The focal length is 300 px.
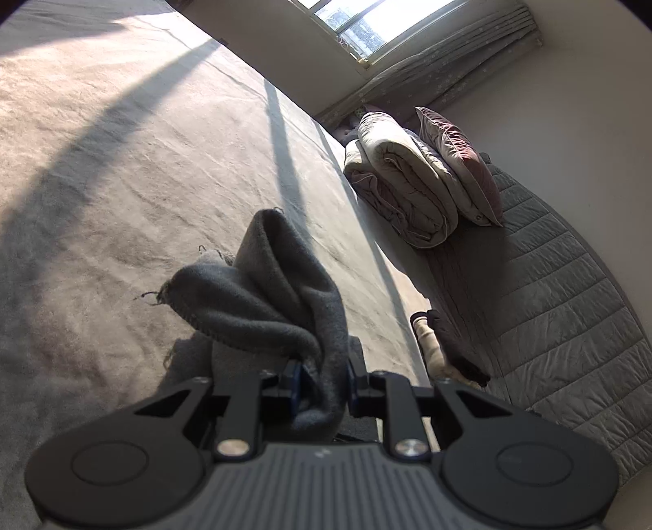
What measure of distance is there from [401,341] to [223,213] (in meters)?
0.411

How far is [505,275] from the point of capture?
3.301 ft

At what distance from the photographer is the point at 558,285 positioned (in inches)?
33.57

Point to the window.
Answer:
(366, 20)

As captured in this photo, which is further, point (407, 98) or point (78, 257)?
point (407, 98)

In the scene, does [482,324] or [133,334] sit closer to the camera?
[133,334]

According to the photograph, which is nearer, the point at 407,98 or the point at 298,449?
the point at 298,449

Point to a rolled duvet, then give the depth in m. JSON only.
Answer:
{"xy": [401, 179], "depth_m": 1.031}

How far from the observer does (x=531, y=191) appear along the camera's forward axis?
1.194 metres

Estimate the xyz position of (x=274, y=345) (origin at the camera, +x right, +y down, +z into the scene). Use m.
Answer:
(-0.022, 0.027, 0.139)

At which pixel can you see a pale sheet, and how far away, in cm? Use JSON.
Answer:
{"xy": [122, 171], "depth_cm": 25.8}

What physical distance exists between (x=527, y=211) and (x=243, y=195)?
124.9 centimetres

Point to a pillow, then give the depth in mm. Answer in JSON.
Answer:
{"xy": [460, 162], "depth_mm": 967}

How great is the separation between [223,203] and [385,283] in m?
0.430

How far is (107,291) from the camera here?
191mm

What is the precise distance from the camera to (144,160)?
0.294 m

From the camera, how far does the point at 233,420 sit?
72 mm

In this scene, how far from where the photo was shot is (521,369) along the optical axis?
0.781 m

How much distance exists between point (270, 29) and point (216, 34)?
0.408 metres

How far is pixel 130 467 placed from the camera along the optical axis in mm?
47

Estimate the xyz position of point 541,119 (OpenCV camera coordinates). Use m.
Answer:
(1.385, -1.055, 1.320)
